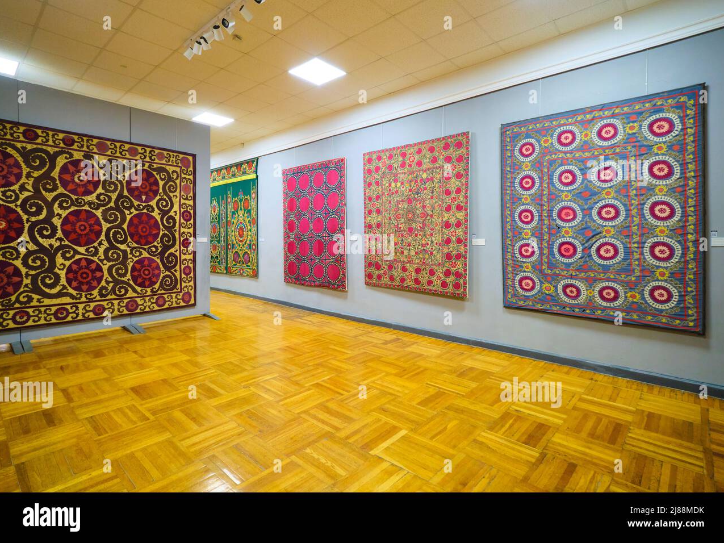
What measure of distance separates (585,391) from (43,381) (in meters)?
4.08

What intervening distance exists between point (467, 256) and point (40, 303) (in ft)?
14.5

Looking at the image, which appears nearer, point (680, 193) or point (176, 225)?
point (680, 193)

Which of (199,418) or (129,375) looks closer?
(199,418)

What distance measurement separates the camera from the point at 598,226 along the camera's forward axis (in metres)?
2.97

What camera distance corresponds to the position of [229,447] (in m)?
1.89

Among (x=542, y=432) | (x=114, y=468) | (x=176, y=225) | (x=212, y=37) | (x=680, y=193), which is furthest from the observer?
(x=176, y=225)

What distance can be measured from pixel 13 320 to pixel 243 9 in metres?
3.62

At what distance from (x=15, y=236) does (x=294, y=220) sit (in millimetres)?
3265

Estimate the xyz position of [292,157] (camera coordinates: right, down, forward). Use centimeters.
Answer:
(-112, -186, 588)

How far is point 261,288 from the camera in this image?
264 inches

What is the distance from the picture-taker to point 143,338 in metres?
4.10

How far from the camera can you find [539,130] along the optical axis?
3265mm

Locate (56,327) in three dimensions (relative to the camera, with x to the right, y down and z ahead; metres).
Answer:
(-3.22, 0.59, 3.82)

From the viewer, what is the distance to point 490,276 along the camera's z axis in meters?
3.68

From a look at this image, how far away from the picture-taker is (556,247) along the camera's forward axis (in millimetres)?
3206

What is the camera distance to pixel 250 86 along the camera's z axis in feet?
14.1

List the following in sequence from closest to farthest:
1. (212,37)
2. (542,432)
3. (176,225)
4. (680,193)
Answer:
1. (542,432)
2. (680,193)
3. (212,37)
4. (176,225)

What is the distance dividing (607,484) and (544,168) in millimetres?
2538

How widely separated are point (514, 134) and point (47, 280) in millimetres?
4892

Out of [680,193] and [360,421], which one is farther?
[680,193]

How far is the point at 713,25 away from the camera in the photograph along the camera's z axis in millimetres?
2496

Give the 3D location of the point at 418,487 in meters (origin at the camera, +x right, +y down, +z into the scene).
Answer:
(0.25, 0.94, 1.57)
